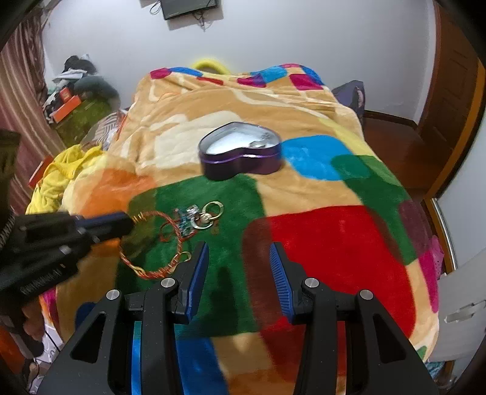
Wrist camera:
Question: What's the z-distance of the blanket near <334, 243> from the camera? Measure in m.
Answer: about 0.142 m

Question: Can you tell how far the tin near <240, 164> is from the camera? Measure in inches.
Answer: about 8.3 in

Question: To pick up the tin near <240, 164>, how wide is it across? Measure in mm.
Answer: about 95 mm

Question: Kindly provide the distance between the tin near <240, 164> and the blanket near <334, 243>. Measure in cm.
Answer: about 13.0 cm

